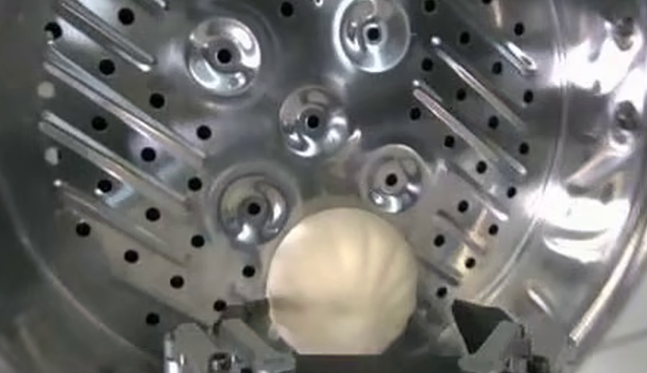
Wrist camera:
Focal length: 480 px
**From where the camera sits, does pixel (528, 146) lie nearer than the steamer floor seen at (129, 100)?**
nope

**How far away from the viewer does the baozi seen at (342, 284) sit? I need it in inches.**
8.4 in

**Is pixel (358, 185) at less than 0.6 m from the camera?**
yep

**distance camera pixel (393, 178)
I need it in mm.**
251 mm

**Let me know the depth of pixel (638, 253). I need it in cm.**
20.7 cm

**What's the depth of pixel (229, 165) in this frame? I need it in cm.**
23.2 cm

